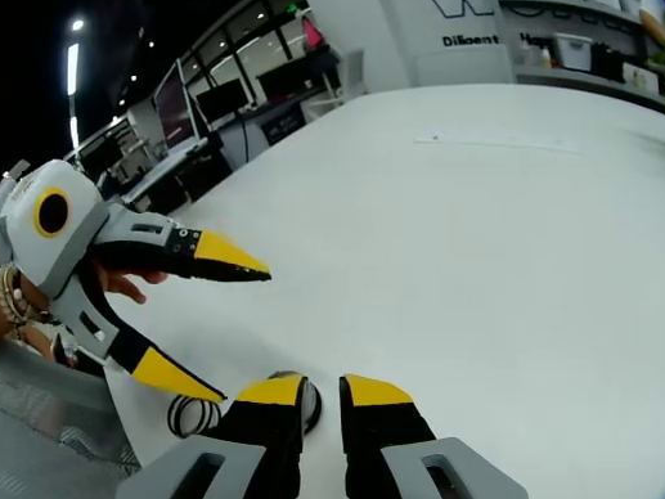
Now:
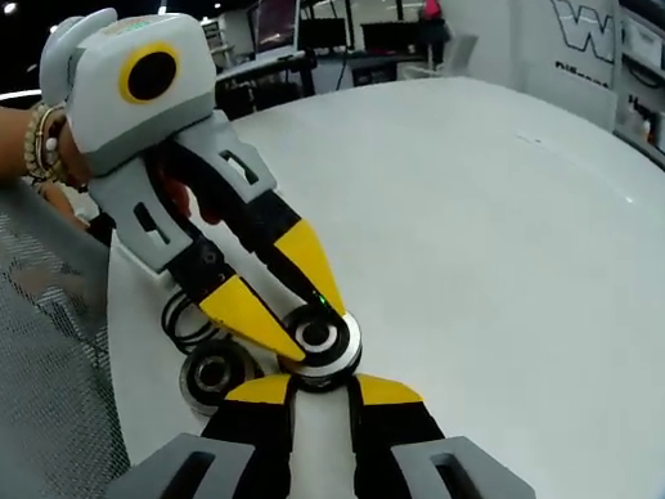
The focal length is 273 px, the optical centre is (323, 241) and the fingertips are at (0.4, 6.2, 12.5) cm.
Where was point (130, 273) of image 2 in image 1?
[130, 395]
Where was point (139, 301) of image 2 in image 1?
[146, 416]
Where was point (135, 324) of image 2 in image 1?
[151, 437]
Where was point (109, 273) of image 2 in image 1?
[114, 400]
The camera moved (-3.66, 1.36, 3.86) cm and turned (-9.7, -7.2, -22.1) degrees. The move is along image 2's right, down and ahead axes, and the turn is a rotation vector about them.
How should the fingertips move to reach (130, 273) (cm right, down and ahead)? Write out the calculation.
In image 1: (130, 395)
Lens distortion: too large to triangulate
Depth: about 19.7 cm
Right of the camera: about -17.1 cm
Down from the camera: about 2.8 cm
From the fingertips = (right, down, depth) - fingertips = (-17.1, 2.8, 19.7) - (0.4, 6.2, 12.5) = (-17.5, -3.4, 7.2) cm
Between the fingers? no
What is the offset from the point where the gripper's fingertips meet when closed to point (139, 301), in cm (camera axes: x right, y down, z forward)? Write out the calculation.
In image 1: (146, 416)
Lens distortion: too large to triangulate
Depth: about 17.2 cm
Right of the camera: about -14.2 cm
Down from the camera: about 4.6 cm
From the fingertips = (right, down, depth) - fingertips = (-14.2, 4.6, 17.2) - (0.4, 6.2, 12.5) = (-14.6, -1.6, 4.7) cm
Between the fingers? no
